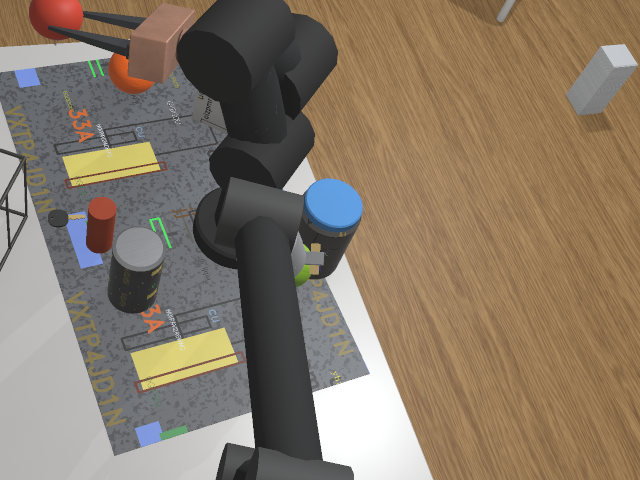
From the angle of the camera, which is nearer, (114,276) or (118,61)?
(114,276)

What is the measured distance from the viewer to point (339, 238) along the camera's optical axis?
47.17 inches

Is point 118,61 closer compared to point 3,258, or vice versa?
point 3,258

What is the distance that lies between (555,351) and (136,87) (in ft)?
4.80

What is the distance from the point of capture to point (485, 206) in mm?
2581

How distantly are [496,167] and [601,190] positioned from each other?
34.8 cm

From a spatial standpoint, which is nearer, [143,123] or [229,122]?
[229,122]

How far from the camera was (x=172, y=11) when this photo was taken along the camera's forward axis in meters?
1.17

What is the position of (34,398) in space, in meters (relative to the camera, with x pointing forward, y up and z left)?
(1.097, -0.196, 0.353)

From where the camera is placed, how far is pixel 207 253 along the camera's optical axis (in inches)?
49.47

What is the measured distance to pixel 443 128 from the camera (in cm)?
270.8

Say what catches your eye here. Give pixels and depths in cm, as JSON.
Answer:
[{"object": "jar", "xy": [330, 220], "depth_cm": 118.1}, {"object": "key", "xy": [62, 218], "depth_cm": 123.8}]

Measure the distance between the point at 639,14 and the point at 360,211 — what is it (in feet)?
8.18

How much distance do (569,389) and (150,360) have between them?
57.69 inches

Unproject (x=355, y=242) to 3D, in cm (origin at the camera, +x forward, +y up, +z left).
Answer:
(239.3, -0.7, -9.6)

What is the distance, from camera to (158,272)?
3.692 ft

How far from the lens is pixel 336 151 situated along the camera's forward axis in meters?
2.55

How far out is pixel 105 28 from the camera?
2.58 metres
